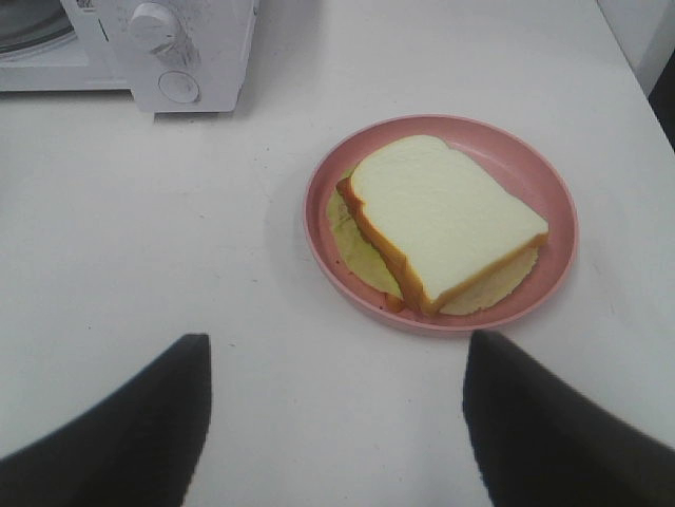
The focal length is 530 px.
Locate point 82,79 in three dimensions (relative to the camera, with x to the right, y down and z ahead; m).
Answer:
(-0.235, -0.141, 0.491)

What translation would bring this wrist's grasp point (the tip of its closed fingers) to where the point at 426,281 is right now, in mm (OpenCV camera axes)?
(59, 1, 229)

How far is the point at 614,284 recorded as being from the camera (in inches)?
15.81

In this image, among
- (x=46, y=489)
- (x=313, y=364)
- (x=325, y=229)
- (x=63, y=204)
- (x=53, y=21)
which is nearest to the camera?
(x=46, y=489)

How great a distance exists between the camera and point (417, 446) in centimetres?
33.7

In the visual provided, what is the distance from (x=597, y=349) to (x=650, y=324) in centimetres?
4.6

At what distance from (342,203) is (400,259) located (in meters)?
0.079

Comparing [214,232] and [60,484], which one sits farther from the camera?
[214,232]

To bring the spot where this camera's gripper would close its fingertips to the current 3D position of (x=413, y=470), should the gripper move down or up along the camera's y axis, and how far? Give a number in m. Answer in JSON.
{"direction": "down", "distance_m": 0.116}

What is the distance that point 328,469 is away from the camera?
1.085 feet

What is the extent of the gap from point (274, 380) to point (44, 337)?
0.576 feet

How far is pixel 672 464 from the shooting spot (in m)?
0.070

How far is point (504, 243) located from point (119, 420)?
323 millimetres

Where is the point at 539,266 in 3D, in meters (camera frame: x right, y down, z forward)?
(0.150, 0.025, 0.394)

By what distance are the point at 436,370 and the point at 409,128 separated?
8.41 inches

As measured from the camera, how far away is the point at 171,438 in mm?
93

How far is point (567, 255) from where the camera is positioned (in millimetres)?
382

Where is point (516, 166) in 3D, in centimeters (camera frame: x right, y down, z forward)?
(15.2, -5.7, 45.1)

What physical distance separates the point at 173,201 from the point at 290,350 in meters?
0.180

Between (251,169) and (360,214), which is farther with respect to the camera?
(251,169)

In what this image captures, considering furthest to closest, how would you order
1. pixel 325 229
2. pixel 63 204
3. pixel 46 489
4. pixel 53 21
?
pixel 53 21 → pixel 63 204 → pixel 325 229 → pixel 46 489

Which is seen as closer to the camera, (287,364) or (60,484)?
(60,484)

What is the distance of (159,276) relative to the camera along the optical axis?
42.0cm

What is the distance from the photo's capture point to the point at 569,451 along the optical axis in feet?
0.246

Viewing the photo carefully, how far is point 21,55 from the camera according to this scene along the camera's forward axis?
49.9 cm

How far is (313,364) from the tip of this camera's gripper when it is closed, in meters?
0.258

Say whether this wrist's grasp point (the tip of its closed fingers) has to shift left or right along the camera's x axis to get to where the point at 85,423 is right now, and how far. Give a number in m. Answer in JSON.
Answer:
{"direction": "left", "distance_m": 0.038}
